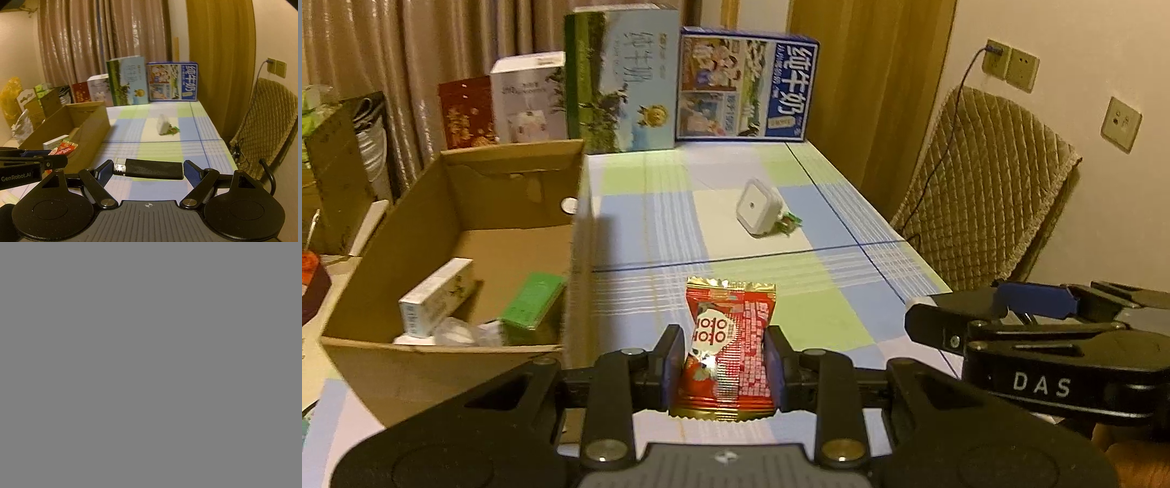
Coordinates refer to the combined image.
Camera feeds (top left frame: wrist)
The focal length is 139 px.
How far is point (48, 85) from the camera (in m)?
1.29
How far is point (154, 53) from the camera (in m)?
1.50
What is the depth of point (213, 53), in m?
0.71
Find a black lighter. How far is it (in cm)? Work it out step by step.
Position in the image: (149, 169)
Endpoints: (113, 166), (183, 172)
Apparent span = √((183 - 113)² + (172 - 166)²) = 70 px
Actual span ≈ 7.1 cm
Distance from the camera = focal length × actual span / apparent span = 139 × 7.1 / 70 = 14.1 cm
